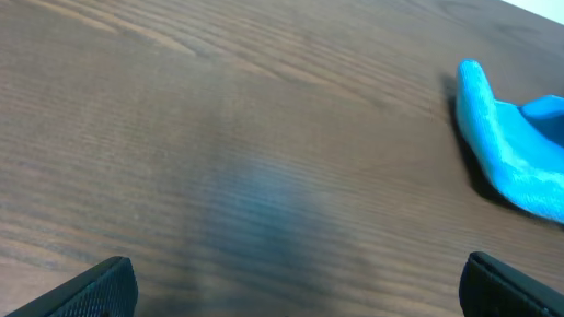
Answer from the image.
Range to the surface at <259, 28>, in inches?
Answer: 13.3in
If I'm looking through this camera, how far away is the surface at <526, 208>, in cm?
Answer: 28.2cm
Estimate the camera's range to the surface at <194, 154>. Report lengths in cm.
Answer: 24.2cm
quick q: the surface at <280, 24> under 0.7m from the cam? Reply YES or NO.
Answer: YES
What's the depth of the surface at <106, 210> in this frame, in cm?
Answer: 20.6cm
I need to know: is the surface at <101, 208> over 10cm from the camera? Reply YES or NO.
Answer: YES
